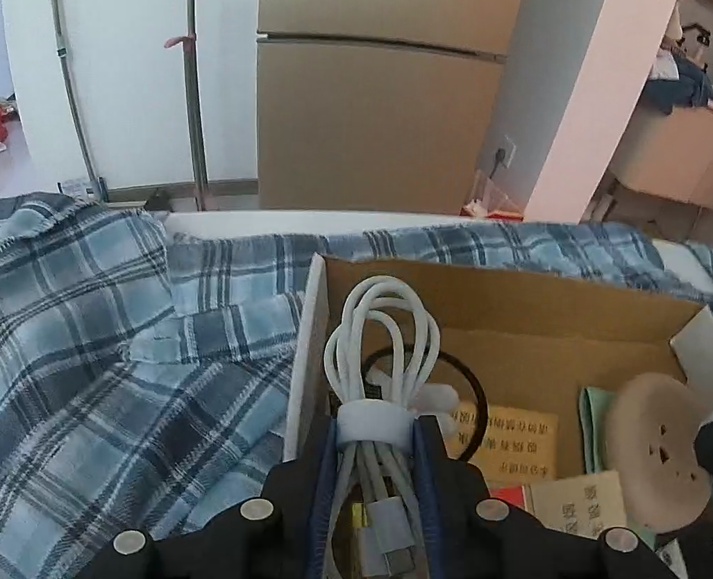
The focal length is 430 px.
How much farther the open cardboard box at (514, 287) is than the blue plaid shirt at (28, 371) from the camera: 2.2 inches.
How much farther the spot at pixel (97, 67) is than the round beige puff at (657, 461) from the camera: 36.8 inches.
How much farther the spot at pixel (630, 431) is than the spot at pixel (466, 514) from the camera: 3.0 inches.
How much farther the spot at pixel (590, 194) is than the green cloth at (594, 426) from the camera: 40.7 inches.
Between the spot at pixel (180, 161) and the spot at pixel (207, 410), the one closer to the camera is the spot at pixel (207, 410).
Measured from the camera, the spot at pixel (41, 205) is 7.6 inches away.
